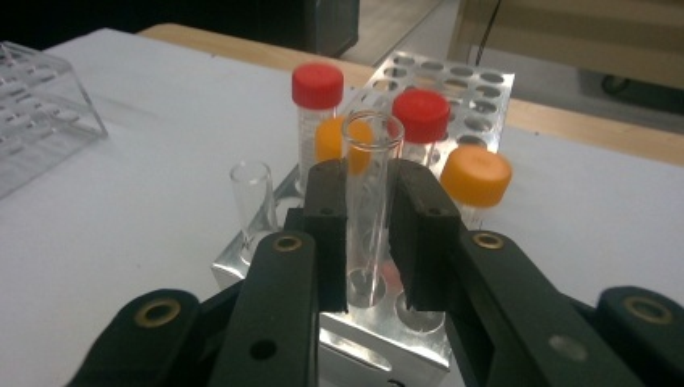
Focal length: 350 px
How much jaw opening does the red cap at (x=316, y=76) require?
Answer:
0.8 inches
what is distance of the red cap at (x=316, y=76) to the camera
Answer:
5.4 inches
